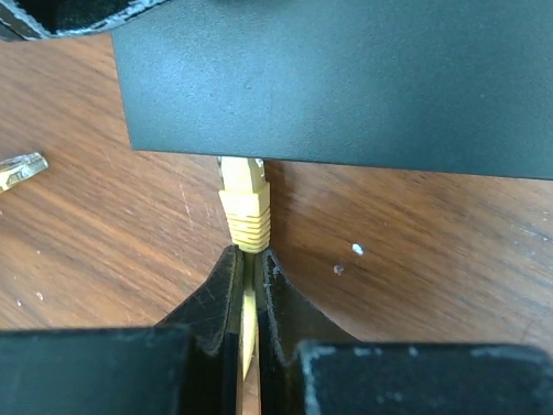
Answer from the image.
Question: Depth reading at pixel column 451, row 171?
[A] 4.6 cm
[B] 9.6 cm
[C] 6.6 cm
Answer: [B]

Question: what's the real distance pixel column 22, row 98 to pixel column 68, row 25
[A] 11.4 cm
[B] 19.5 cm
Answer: [A]

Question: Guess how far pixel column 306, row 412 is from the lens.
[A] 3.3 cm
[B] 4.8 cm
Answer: [A]

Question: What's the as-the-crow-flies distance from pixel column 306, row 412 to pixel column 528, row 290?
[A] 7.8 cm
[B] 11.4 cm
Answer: [B]

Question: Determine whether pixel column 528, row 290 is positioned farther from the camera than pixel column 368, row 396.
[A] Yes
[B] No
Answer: [A]

